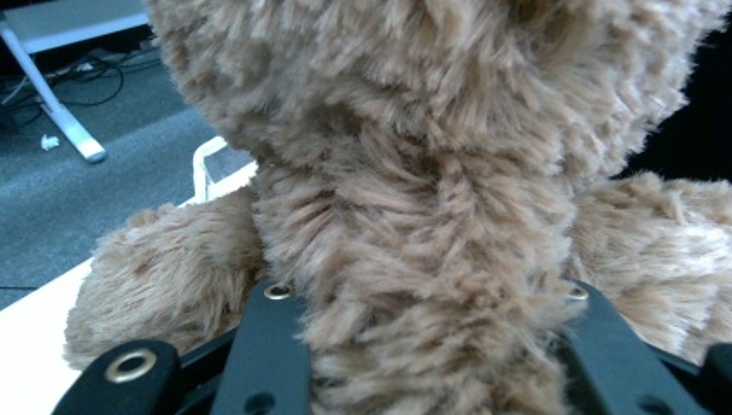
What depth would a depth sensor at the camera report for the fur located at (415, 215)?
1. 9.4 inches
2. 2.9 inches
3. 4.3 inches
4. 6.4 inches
2
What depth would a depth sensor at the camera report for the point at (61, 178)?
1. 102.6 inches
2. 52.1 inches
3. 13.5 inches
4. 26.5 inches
2
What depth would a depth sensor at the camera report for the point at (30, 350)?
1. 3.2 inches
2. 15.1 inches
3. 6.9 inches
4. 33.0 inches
2
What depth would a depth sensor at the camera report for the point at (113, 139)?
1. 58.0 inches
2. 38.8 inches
1
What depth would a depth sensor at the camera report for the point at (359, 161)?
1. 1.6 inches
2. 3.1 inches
2
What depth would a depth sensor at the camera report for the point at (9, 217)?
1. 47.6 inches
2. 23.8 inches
1
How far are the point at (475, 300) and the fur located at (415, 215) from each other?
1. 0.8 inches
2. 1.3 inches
1
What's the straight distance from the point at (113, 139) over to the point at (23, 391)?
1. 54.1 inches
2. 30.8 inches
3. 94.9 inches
1
